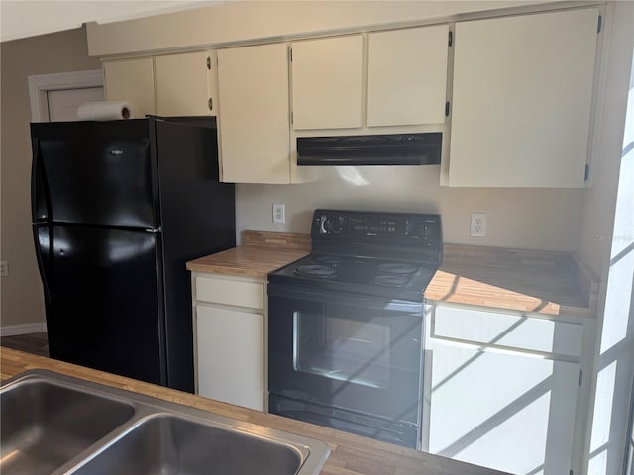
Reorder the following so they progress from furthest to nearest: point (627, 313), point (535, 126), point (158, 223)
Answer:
point (158, 223) > point (535, 126) > point (627, 313)

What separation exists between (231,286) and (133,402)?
119 cm

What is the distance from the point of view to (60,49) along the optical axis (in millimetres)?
3229

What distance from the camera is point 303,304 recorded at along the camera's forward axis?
1.92 meters

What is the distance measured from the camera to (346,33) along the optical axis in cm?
200

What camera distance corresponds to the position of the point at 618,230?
1.38m

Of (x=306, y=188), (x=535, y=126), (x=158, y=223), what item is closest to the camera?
(x=535, y=126)

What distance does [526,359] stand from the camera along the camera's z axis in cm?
162

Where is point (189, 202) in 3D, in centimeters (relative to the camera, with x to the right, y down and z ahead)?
(-67, -18, 227)

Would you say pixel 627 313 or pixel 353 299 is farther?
pixel 353 299

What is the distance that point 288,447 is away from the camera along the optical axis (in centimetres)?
81

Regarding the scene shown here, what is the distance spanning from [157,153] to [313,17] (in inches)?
38.1

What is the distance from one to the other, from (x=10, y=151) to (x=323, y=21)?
9.29 feet

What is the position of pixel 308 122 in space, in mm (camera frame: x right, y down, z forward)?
(-42, -570, 2133)

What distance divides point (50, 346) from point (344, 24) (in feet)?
7.51

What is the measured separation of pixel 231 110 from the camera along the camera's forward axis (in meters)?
2.29

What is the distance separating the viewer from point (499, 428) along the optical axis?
5.54ft

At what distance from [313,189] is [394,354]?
1.12m

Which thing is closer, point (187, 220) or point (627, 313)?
point (627, 313)

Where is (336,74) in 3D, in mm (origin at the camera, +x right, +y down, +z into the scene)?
(92, -772, 2045)

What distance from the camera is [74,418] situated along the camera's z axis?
0.97 meters

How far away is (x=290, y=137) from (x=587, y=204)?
1.40m

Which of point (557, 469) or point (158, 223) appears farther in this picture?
point (158, 223)
